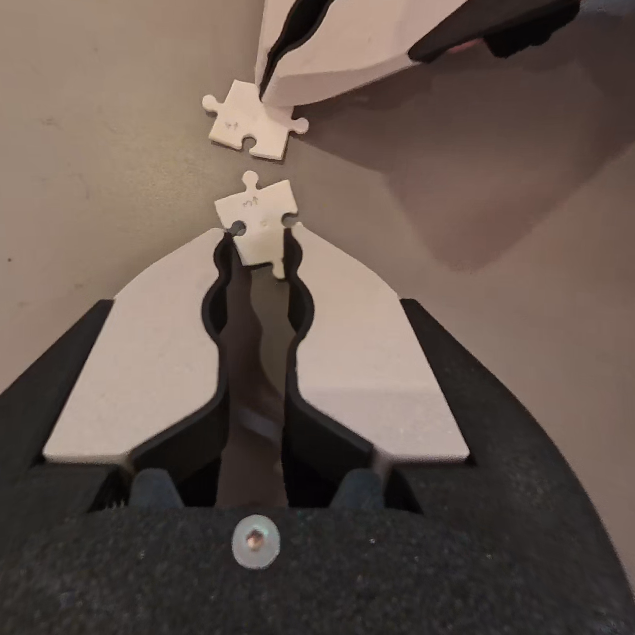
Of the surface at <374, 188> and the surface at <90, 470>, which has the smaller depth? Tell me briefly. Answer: It looks like the surface at <90, 470> is nearer.
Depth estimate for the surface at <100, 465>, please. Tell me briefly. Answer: 2.4 in.
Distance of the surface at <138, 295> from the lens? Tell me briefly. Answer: It's about 3.6 in away.
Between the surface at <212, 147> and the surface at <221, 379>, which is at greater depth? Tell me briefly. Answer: the surface at <212, 147>
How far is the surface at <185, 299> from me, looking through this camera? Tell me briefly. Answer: That's 3.6 in.
